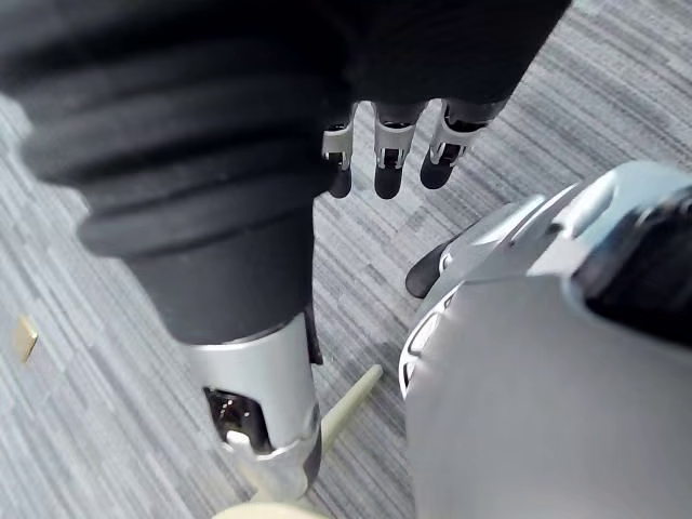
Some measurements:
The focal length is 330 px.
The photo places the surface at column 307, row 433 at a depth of 7.6 centimetres.
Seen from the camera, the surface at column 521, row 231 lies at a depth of 15.1 centimetres.
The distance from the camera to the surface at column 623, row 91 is 48.5 centimetres.
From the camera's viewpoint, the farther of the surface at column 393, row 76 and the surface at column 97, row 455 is the surface at column 97, row 455.
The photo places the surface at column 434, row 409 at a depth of 12.0 centimetres.
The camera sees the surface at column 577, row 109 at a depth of 50.6 centimetres.
